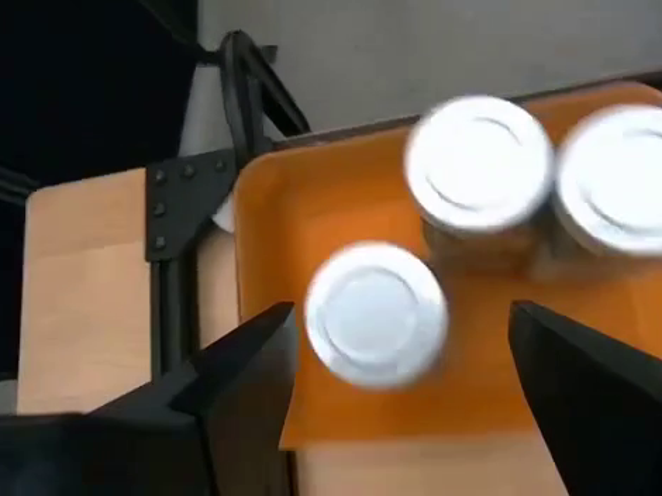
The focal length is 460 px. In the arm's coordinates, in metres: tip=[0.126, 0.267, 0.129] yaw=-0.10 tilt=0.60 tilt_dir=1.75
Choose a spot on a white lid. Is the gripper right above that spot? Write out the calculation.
White lid: at (375, 300)
Going straight down, the gripper lands at: (408, 332)
Offset right in the image ≈ -0.010 m
Offset up in the image ≈ 0.010 m
Image right, in the arm's axes = (cos(yaw), sin(yaw)) = (cos(-0.10), sin(-0.10)) = (0.995, -0.100)
Image up, in the arm's axes = (-sin(yaw), cos(yaw)) = (0.100, 0.995)
Move = offset right * image right + offset up * image up = -0.010 * (0.995, -0.100) + 0.010 * (0.100, 0.995) = (-0.009, 0.011) m
New position = tip + move = (0.126, 0.267) + (-0.009, 0.011) = (0.117, 0.278) m
Distance to move = sqrt((-0.009)^2 + 0.011^2) = 0.014 m
Lined up (within 0.02 m)? 0.014 < 0.02, so yes
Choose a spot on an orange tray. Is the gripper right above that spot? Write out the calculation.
Orange tray: at (321, 199)
Going straight down, the gripper lands at: (408, 332)
Offset right in the image ≈ -0.052 m
Offset up in the image ≈ 0.077 m
Image right, in the arm's axes = (cos(yaw), sin(yaw)) = (cos(-0.10), sin(-0.10)) = (0.995, -0.100)
Image up, in the arm's axes = (-sin(yaw), cos(yaw)) = (0.100, 0.995)
Move = offset right * image right + offset up * image up = -0.052 * (0.995, -0.100) + 0.077 * (0.100, 0.995) = (-0.044, 0.082) m
New position = tip + move = (0.126, 0.267) + (-0.044, 0.082) = (0.082, 0.349) m
Distance to move = sqrt((-0.044)^2 + 0.082^2) = 0.093 m
Lined up (within 0.02 m)? 0.093 >= 0.02, so no
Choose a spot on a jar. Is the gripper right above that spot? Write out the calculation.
Jar: at (644, 181)
Going straight down, the gripper lands at: (408, 332)
Offset right in the image ≈ 0.070 m
Offset up in the image ≈ 0.042 m
Image right, in the arm's axes = (cos(yaw), sin(yaw)) = (cos(-0.10), sin(-0.10)) = (0.995, -0.100)
Image up, in the arm's axes = (-sin(yaw), cos(yaw)) = (0.100, 0.995)
Move = offset right * image right + offset up * image up = 0.070 * (0.995, -0.100) + 0.042 * (0.100, 0.995) = (0.074, 0.035) m
New position = tip + move = (0.126, 0.267) + (0.074, 0.035) = (0.200, 0.302) m
Distance to move = sqrt(0.074^2 + 0.035^2) = 0.082 m
Lined up (within 0.02 m)? 0.082 >= 0.02, so no
